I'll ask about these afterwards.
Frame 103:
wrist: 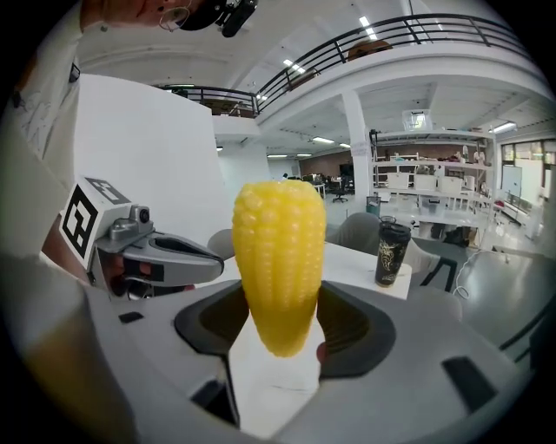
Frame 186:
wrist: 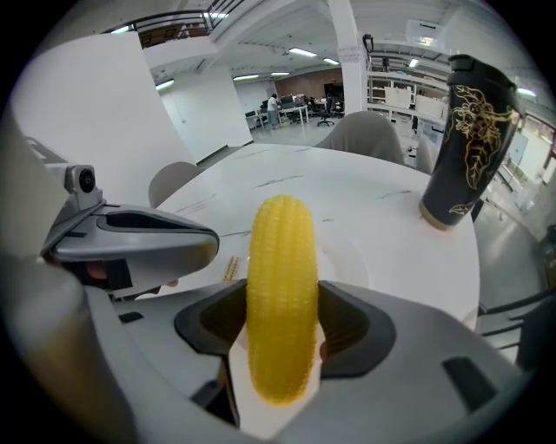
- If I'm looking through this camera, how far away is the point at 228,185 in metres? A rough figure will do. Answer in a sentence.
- From the viewpoint of this photo, the point at 228,185 is 0.3 m away.
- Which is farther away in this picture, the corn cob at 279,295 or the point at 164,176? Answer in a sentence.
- Comparing the corn cob at 279,295 with the point at 164,176, the object at greater depth is the point at 164,176.
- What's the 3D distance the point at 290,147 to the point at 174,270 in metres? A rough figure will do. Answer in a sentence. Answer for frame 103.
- The real-world distance between the point at 290,147 and the point at 174,270 is approximately 5.8 m.
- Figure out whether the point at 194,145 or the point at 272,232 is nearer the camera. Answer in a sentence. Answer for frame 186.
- In the depth comparison of the point at 272,232 and the point at 194,145, the closer one is the point at 272,232.
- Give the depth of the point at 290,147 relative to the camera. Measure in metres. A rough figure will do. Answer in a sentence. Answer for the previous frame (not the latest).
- Along the camera's viewing axis, the point at 290,147 is 5.0 m out.
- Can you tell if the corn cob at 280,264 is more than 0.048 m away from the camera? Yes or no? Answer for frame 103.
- yes
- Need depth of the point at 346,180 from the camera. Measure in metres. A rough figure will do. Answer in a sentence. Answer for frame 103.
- The camera is separated from the point at 346,180 by 5.3 m.
